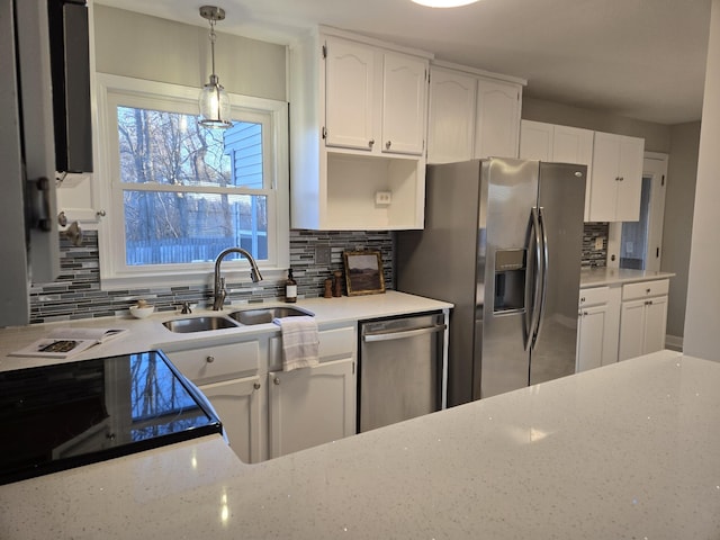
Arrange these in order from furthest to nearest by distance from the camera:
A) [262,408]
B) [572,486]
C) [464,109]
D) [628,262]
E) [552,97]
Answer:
[628,262] > [552,97] > [464,109] > [262,408] > [572,486]

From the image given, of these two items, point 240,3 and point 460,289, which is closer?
point 240,3

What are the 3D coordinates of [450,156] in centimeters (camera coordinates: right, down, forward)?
(61, -76, 311)

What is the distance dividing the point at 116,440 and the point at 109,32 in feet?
7.02

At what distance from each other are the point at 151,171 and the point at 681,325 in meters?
5.42

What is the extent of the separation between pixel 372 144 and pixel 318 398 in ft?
4.85

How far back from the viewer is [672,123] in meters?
5.06

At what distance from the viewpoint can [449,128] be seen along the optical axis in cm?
309

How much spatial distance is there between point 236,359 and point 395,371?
0.94 m

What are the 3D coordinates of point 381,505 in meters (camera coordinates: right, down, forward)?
(0.04, 0.38, 0.74)

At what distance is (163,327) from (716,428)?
207 cm

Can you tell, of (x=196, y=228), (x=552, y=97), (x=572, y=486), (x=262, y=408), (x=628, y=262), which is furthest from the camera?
(x=628, y=262)

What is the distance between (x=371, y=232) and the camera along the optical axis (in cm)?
323

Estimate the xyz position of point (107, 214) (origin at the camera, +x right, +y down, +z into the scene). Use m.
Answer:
(-1.28, -0.28, 2.35)

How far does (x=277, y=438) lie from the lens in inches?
88.3

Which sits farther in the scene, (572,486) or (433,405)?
(433,405)

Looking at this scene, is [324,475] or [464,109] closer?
[324,475]

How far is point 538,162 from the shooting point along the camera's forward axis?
2.82 m

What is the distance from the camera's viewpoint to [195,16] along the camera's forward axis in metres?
2.38

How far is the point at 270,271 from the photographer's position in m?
2.85

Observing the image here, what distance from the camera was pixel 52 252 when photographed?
41 cm

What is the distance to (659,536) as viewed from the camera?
693mm

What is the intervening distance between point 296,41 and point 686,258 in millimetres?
4742
